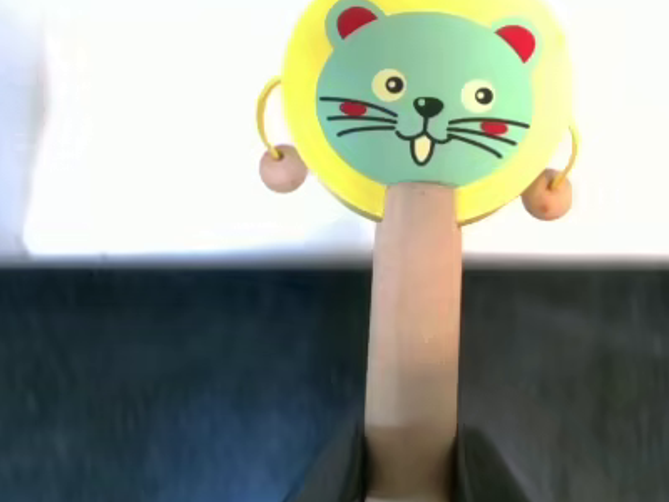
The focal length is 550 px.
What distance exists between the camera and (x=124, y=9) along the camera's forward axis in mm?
176

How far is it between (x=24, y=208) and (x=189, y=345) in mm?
98

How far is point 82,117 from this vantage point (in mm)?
169

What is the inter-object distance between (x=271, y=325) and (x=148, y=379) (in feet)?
0.18

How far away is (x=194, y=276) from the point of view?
0.811 ft

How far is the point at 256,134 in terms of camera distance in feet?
0.54

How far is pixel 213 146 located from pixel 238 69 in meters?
0.03

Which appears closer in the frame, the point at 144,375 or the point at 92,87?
the point at 92,87

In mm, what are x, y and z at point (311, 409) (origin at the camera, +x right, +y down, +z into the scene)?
(-9, 67, 234)

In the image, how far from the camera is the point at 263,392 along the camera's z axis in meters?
0.24

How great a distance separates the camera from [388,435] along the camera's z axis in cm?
8.4

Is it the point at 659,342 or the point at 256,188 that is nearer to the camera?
the point at 256,188

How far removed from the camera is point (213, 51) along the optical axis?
173 mm

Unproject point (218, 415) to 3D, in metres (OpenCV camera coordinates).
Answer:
(-0.047, 0.069, 0.235)

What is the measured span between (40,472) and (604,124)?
24.9 cm

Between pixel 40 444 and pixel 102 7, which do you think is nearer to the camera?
pixel 102 7

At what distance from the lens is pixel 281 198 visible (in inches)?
6.36

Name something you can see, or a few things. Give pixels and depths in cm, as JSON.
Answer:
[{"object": "cat-faced rattle", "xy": [423, 96], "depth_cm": 8.9}]
